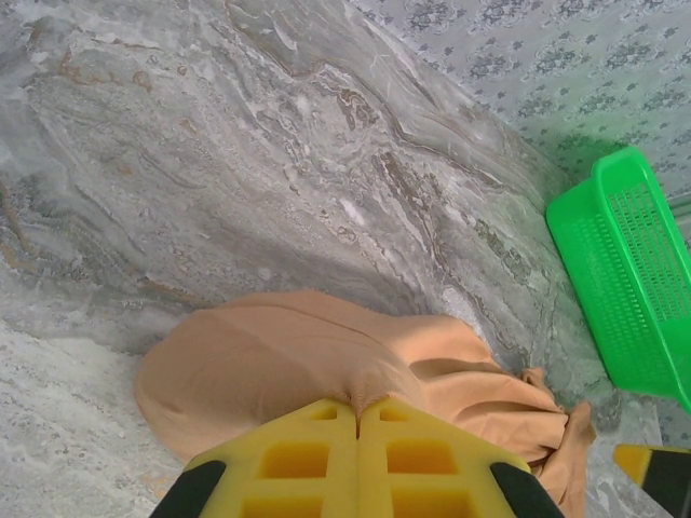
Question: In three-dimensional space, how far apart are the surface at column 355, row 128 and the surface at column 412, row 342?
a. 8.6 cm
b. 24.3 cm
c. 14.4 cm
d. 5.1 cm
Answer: b. 24.3 cm

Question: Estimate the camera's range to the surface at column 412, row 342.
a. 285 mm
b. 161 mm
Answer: a. 285 mm

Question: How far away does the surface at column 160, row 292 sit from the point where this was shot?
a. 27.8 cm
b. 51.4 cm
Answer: a. 27.8 cm

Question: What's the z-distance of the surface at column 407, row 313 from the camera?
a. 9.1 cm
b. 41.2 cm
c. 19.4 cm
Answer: b. 41.2 cm

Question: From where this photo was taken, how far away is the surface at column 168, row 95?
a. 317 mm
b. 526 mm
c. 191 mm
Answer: a. 317 mm

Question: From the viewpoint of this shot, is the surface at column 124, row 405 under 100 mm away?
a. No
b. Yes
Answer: a. No

